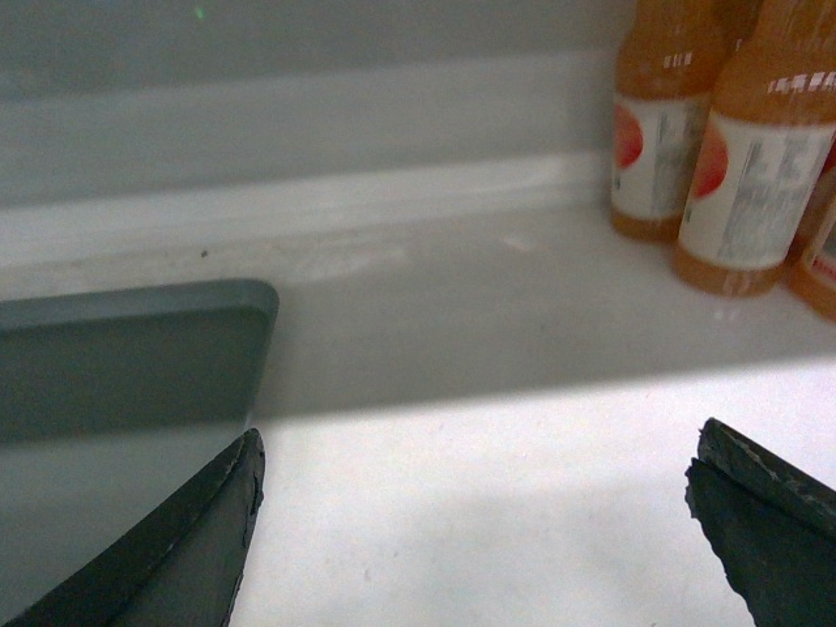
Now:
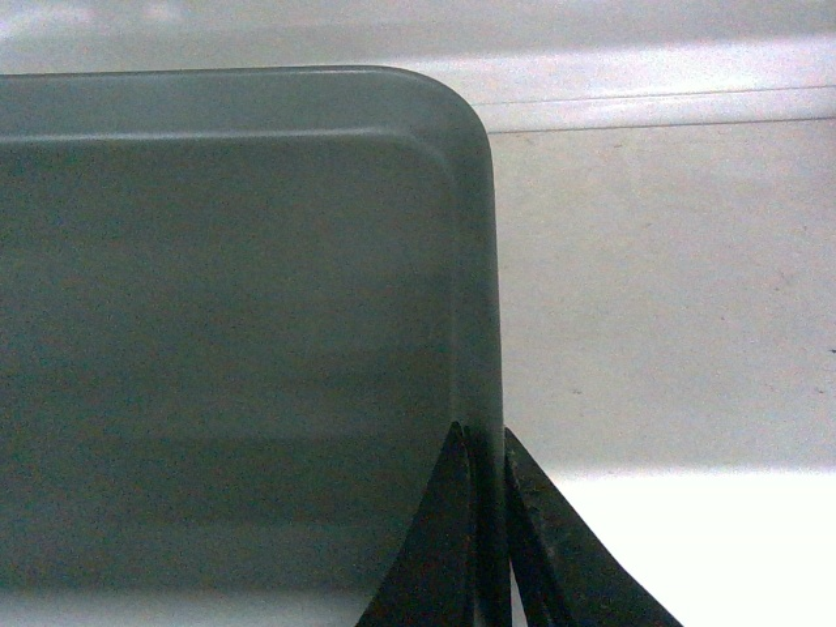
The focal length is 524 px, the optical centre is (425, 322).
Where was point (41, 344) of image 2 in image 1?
out of view
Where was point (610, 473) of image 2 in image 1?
[393, 418]
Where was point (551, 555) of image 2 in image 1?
on the gripper
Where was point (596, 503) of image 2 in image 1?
[380, 437]
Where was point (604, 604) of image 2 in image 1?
on the gripper
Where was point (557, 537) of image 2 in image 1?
on the gripper
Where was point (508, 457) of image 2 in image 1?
on the gripper
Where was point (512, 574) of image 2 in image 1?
on the gripper
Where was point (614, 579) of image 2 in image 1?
on the gripper
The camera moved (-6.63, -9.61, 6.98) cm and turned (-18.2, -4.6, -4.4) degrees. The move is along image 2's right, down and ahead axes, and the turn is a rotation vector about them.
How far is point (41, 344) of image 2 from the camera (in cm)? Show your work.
Match in image 1: out of view, so can't triangulate
Depth ≈ 12.0 cm
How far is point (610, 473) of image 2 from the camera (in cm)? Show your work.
Match in image 1: (393, 418)
Lens distortion: small
With the camera's turn undone = (393, 418) rotated by (18.2, 4.6, 4.4) degrees = (435, 249)
Parallax in y = 249 − 473 = -224 px
Pixels from centre = 249 − 322 = -73 px
Depth = (focal length × move down − pixels from centre × move ahead) ÷ parallax = (524 × (-9.61) − (-73) × 6.98) ÷ (-224) = (-5035.64 − (-509.54)) ÷ (-224) = -4526.1 ÷ (-224) = 20.2 cm
